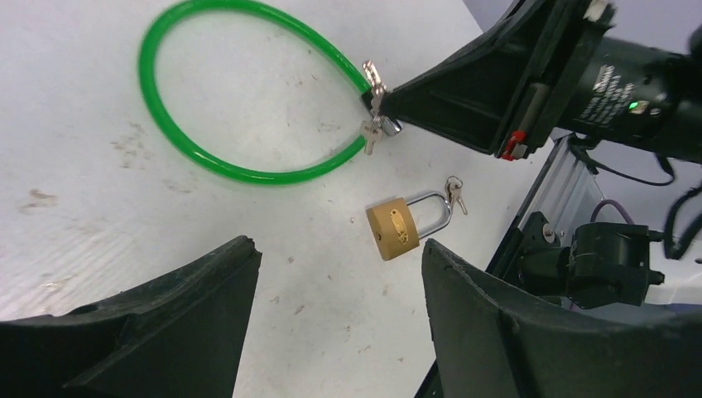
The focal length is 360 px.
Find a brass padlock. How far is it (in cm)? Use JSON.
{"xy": [391, 220], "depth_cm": 37.3}
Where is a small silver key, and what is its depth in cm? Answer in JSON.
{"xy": [454, 184], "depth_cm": 45.4}
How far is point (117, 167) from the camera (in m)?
0.27
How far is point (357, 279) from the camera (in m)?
0.36
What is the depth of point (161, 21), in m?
0.30
